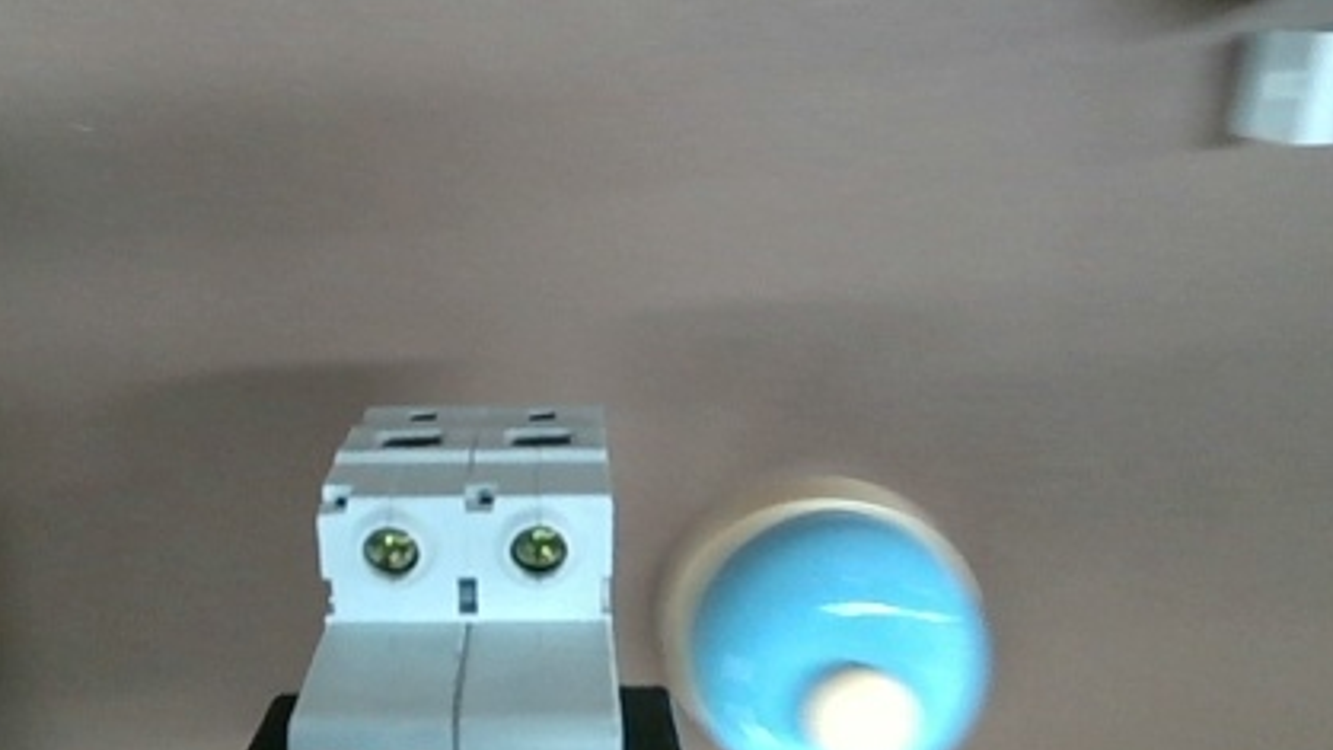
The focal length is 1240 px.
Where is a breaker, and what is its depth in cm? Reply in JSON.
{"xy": [454, 738], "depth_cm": 13.1}
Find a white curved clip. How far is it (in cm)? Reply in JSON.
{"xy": [1302, 75], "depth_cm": 22.7}
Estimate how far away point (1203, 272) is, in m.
0.25
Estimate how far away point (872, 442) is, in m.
0.26
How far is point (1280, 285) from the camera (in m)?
0.26
